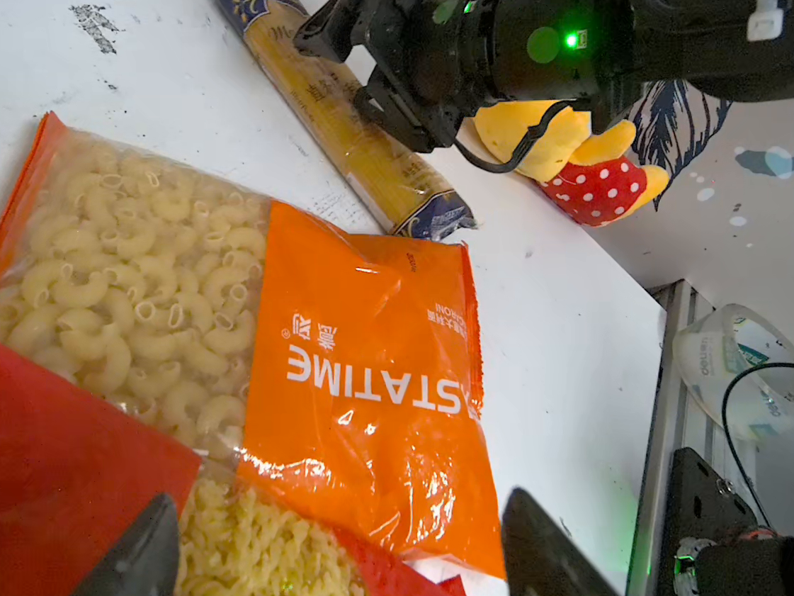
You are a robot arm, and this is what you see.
How far are the fingers' ends from the plush toy?
Answer:
about 43.6 centimeters
Is the red pack at pixel (26, 476) to your left, gripper-wise? (yes/no)
Answer:
yes
how far away is the red pack at pixel (26, 476) from the camera in this shot
Answer:
about 15.6 centimeters
